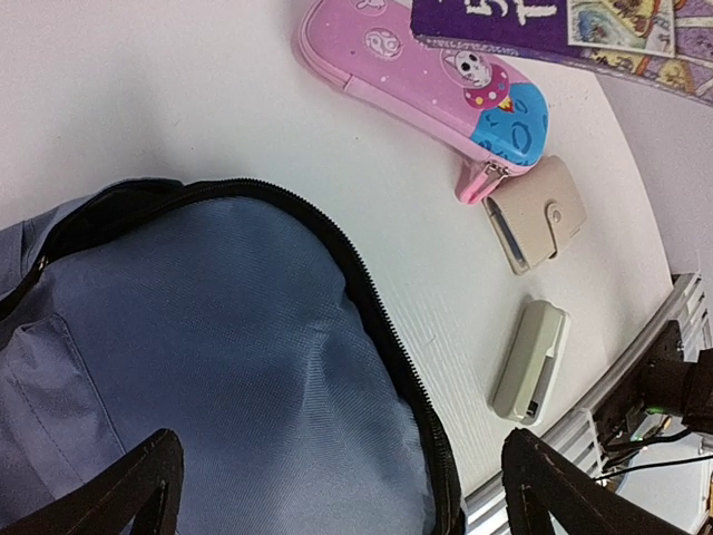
(1) what is distance of the spot at x=210, y=472 to the camera
(in mm)
Solution: 145
(2) Give a pixel on the blue fabric, and its distance along the optical axis in mm.
Solution: x=224, y=367, 142mm
